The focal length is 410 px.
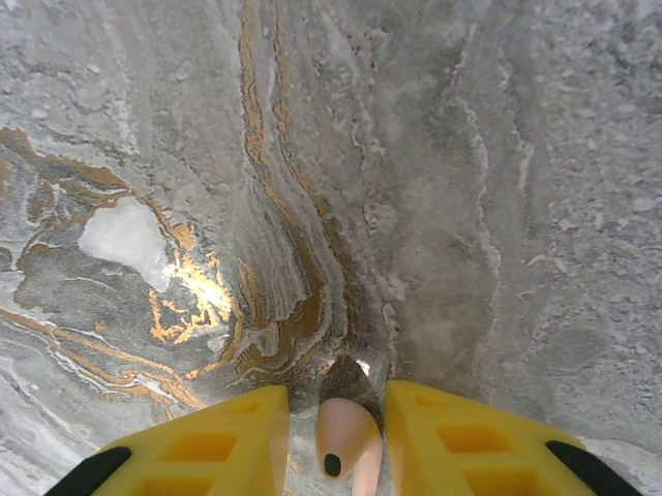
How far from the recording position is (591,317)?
8.2 cm

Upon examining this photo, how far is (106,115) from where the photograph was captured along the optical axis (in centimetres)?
7.8

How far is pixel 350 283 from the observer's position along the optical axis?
85mm

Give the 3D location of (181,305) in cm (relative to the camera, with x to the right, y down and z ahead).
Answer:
(-3.4, 1.3, 9.0)

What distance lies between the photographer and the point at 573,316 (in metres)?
0.083

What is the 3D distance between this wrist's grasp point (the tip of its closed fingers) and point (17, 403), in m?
0.084

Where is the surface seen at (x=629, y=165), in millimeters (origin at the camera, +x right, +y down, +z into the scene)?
(54, -15, 72)

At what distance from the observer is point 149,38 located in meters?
0.073

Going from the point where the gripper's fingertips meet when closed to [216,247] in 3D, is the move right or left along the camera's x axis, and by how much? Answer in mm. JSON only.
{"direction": "left", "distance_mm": 25}

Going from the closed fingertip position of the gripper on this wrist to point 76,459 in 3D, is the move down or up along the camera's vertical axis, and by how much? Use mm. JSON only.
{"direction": "down", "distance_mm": 22}

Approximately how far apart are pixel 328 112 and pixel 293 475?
0.090 metres

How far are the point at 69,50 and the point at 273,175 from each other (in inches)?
1.73

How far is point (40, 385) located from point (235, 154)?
0.080m

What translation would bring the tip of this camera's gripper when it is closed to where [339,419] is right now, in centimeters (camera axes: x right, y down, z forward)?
(0.1, 0.3, -0.4)

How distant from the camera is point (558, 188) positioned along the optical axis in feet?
0.245

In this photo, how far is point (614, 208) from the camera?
2.95 inches

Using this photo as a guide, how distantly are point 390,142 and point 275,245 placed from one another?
0.031m

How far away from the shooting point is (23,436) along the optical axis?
108 mm

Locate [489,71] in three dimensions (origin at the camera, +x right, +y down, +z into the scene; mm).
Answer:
(27, -30, 69)

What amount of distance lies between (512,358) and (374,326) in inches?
1.20

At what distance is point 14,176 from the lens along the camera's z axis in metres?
0.084

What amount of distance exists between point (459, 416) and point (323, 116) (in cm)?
6.0
